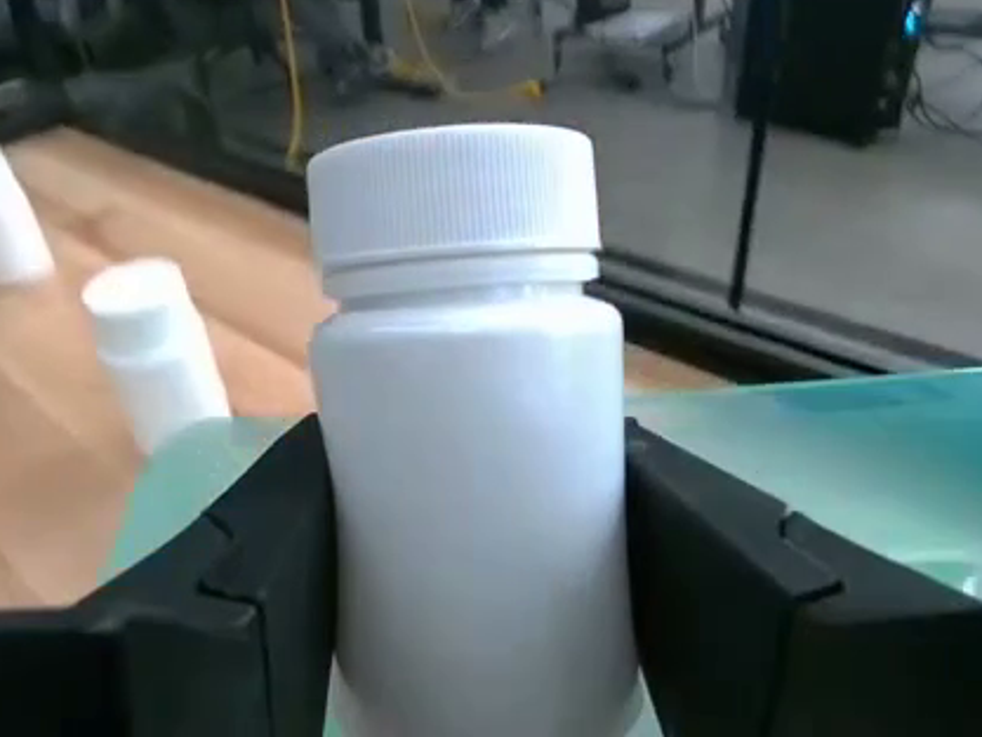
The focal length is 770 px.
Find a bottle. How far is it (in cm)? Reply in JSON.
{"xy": [469, 347], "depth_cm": 7.6}
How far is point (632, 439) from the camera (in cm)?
9.5
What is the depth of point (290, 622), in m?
0.07
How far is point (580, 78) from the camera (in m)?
3.23
